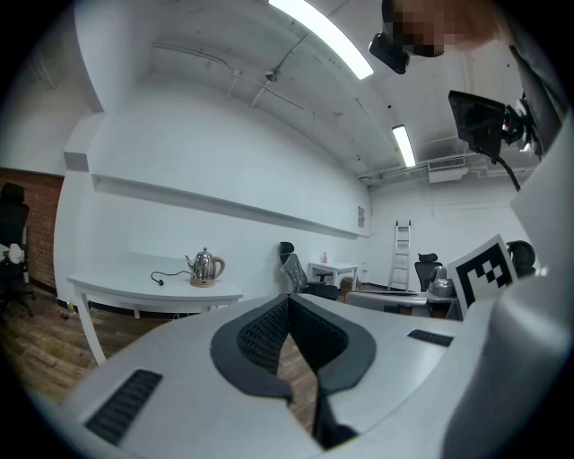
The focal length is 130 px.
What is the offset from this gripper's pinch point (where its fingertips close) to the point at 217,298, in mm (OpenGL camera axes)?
(-381, -314, -523)

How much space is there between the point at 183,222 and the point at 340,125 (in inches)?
113.11

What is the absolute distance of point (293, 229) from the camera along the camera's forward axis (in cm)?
216.9

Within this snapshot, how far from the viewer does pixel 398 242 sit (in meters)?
2.987

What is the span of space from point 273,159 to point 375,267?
12.423 ft

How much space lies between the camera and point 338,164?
2.795 metres

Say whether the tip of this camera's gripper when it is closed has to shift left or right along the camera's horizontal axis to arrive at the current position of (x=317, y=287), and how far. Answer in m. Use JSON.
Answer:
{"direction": "right", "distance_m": 0.355}

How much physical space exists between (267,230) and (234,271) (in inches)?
27.68

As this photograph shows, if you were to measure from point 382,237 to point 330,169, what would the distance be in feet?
8.029

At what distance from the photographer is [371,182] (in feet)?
11.234

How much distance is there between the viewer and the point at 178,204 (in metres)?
1.251

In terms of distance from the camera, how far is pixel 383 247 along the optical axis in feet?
10.909

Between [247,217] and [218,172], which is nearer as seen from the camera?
[218,172]

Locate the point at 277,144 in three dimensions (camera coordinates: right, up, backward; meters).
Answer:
(-0.150, 1.284, -1.858)

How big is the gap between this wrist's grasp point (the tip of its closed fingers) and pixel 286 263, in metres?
1.721

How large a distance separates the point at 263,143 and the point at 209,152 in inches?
30.07

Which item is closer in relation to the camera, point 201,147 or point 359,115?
point 201,147

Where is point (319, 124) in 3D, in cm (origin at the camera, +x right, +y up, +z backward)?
(51.8, 170.2, -183.9)

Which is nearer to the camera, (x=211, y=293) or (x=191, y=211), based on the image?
(x=211, y=293)

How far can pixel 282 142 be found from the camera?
1910 mm

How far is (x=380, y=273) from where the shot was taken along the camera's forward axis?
3248 mm

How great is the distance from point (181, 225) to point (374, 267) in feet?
14.409

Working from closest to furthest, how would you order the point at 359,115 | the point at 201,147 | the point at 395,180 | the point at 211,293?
the point at 211,293
the point at 201,147
the point at 359,115
the point at 395,180

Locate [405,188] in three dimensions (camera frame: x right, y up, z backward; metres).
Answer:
(3.257, 1.126, -2.966)

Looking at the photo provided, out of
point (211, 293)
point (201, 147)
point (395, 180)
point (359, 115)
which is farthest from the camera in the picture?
point (395, 180)

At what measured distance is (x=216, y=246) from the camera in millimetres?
1499

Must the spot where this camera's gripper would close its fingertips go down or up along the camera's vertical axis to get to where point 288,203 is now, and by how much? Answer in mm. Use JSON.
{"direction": "up", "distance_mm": 437}
